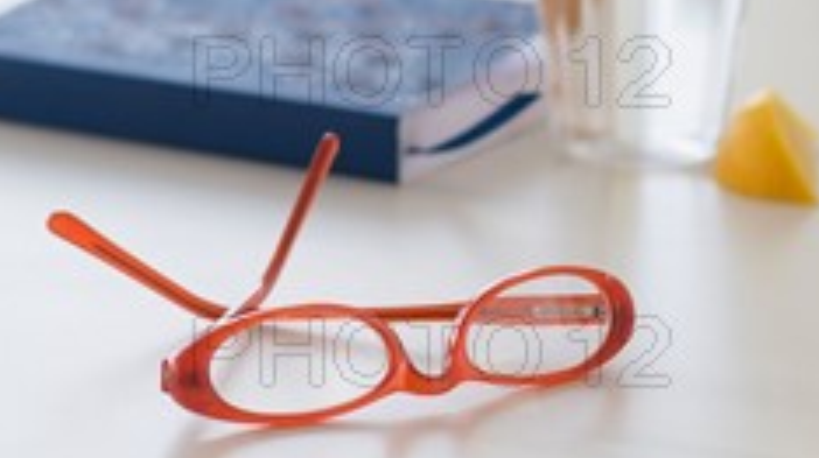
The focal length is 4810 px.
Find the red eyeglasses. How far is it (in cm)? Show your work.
Location: (362, 337)
Edges: (47, 225), (628, 337)
Span in the image = √((628 - 47)² + (337 - 225)²) = 592 px
Physical span ≈ 14.7 cm
Distance from the camera = focal length · physical span / span in the image = 4810 · 14.7 / 592 = 119.4 cm
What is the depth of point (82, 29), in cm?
138.7
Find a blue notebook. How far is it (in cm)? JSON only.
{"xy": [257, 64], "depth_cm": 136.4}
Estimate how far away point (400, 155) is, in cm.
131.3
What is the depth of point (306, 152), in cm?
132.2
